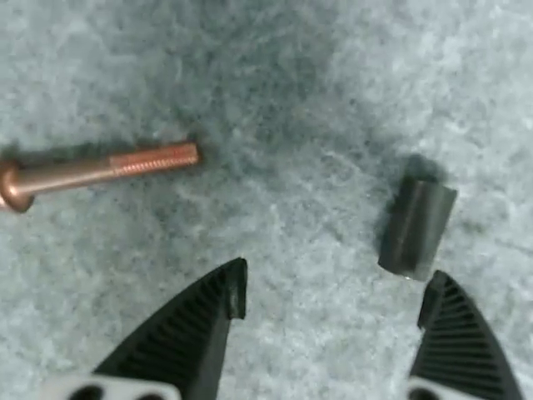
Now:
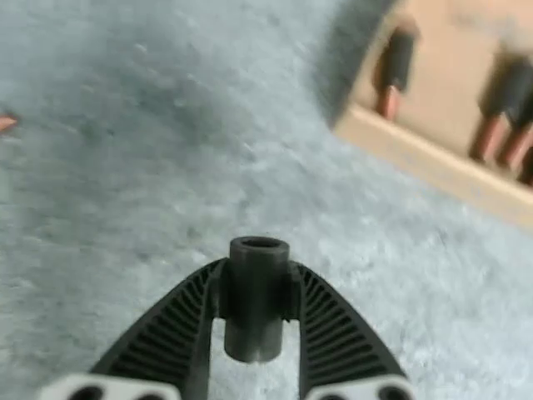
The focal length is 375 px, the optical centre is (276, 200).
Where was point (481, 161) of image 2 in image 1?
out of view
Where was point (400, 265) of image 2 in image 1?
out of view
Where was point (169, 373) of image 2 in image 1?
on the gripper
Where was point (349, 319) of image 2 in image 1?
on the gripper
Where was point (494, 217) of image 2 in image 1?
out of view
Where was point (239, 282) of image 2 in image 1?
moved
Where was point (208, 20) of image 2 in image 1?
out of view
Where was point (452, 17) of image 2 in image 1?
out of view
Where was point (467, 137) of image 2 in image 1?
out of view
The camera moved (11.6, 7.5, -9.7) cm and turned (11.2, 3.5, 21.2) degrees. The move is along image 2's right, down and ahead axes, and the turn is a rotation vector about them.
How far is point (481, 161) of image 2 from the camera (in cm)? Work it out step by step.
In image 1: out of view, so can't triangulate
Depth: about 24.5 cm
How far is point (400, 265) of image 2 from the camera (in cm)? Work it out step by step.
In image 1: out of view, so can't triangulate
Depth: about 23.7 cm
